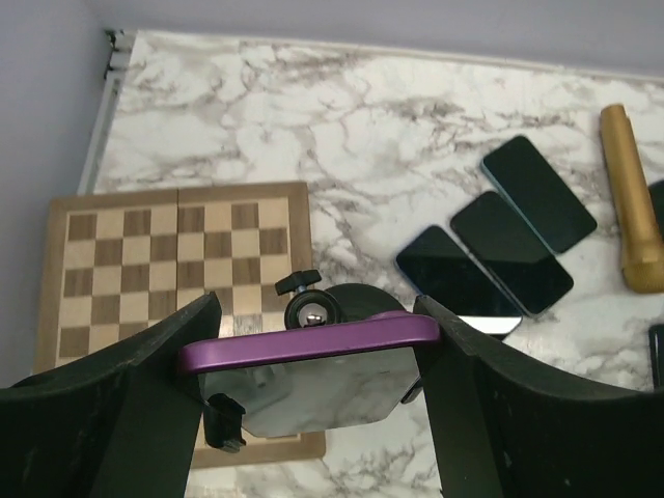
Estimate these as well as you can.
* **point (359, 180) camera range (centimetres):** 49
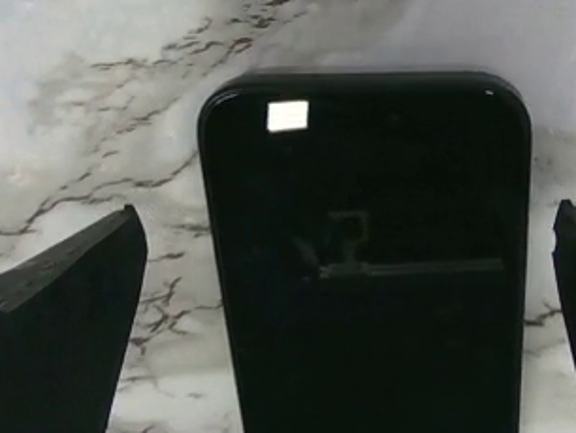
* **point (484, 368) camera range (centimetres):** 18
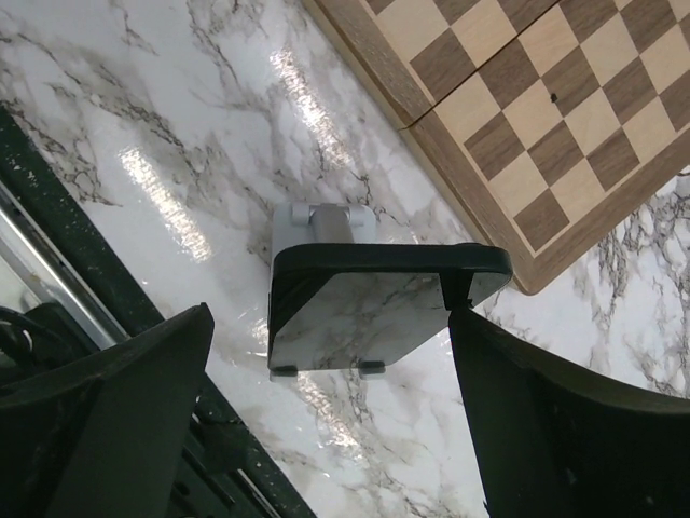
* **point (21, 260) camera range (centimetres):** 25
